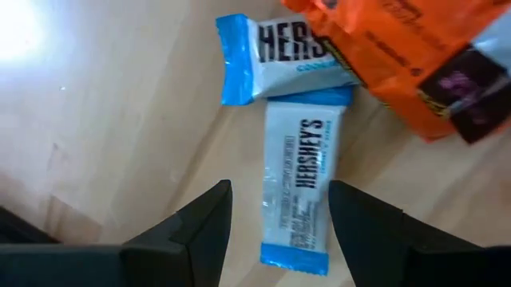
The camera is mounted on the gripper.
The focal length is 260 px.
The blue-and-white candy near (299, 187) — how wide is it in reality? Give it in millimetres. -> 29 millimetres
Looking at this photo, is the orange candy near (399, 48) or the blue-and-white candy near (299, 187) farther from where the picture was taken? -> the blue-and-white candy
